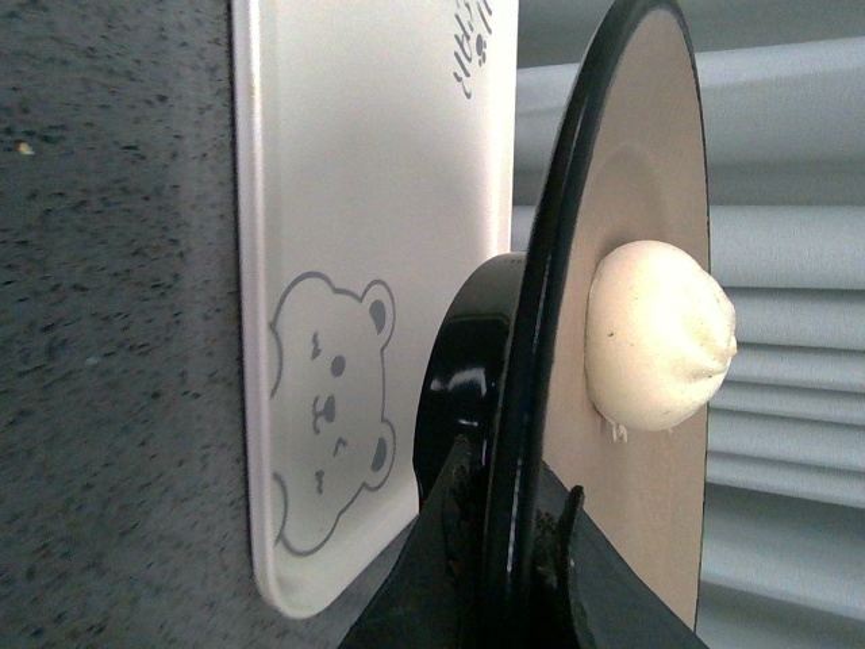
How wide should I open the fingers to get around the bun?
=> around 3.9 cm
